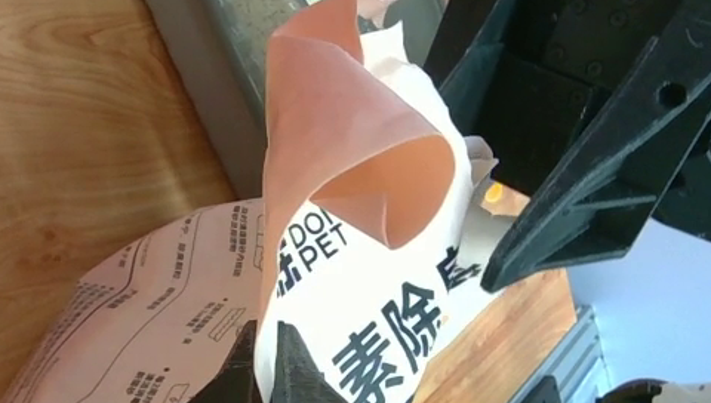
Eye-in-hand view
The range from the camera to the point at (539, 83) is 258 millimeters.
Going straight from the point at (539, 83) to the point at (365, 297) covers 127 millimeters.
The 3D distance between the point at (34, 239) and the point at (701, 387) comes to 541 millimeters.
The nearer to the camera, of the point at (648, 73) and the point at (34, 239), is the point at (648, 73).
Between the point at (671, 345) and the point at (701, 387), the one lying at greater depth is the point at (671, 345).
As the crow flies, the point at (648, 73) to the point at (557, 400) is 604 millimeters.
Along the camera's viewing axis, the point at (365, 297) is 176 millimeters out.
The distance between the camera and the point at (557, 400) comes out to 741 millimeters.
